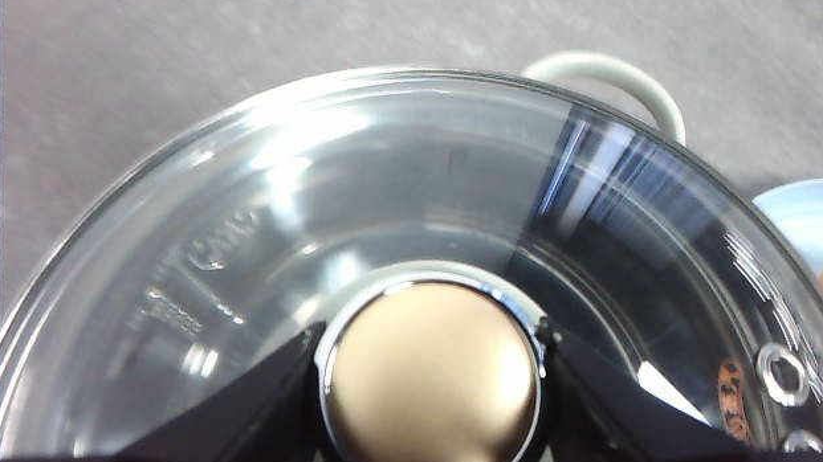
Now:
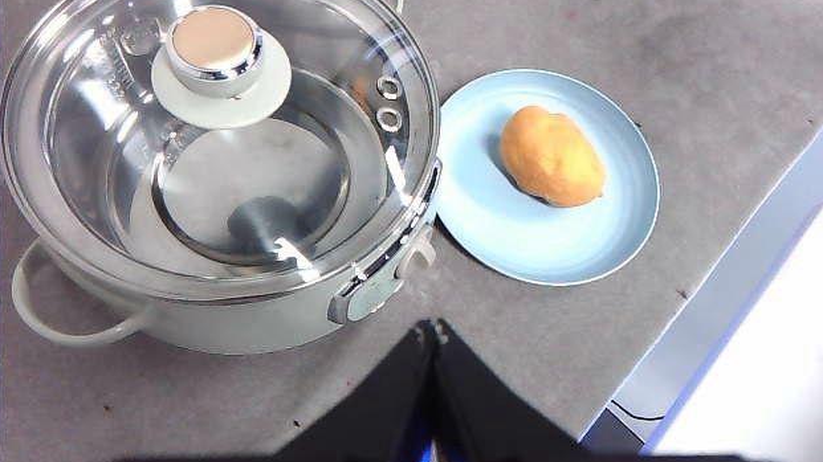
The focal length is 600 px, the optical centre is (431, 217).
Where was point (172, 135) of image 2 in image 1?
hidden
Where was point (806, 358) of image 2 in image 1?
out of view
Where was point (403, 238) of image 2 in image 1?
out of view
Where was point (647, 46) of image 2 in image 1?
out of view
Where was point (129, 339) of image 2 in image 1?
out of view
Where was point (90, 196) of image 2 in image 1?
out of view
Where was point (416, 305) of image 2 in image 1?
out of view
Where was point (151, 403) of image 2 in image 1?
out of view
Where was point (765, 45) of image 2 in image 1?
out of view
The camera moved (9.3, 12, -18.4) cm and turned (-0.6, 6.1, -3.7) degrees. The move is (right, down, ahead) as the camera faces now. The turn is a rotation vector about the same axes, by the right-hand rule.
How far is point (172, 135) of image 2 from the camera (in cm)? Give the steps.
Same point in image 1: hidden, so can't triangulate
Estimated depth ≈ 43.5 cm
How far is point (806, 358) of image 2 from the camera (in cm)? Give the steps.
Same point in image 1: out of view, so can't triangulate
Estimated depth ≈ 48.7 cm
